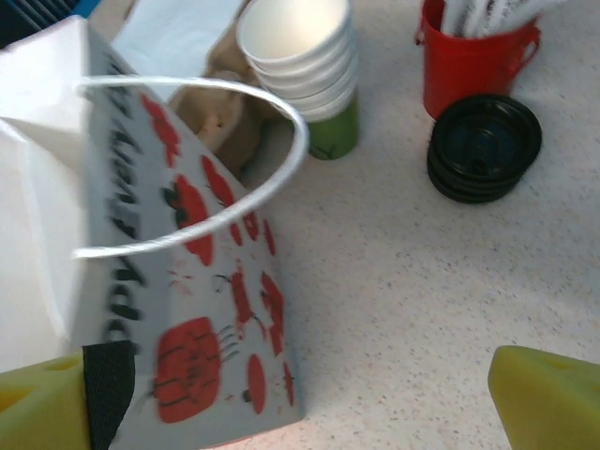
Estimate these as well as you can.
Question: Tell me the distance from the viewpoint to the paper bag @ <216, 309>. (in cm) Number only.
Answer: 21.3

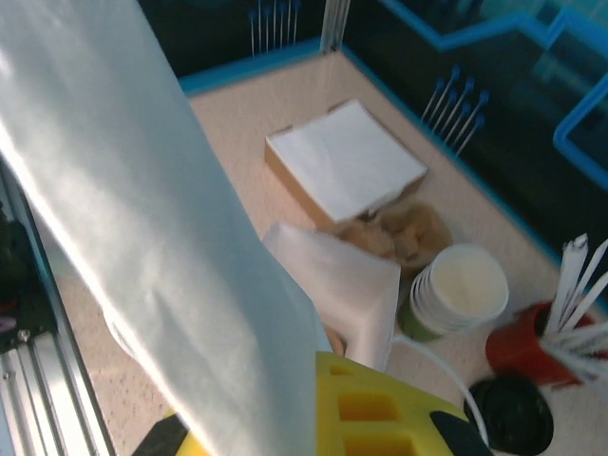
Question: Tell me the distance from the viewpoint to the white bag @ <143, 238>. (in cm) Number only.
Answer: 5.7

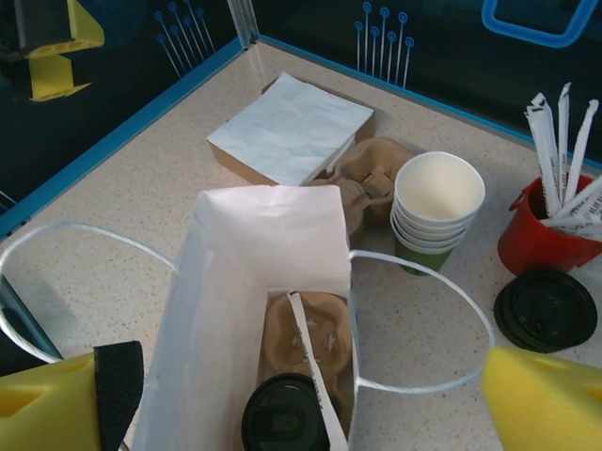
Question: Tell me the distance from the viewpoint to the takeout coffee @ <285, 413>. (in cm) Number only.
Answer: 32.7

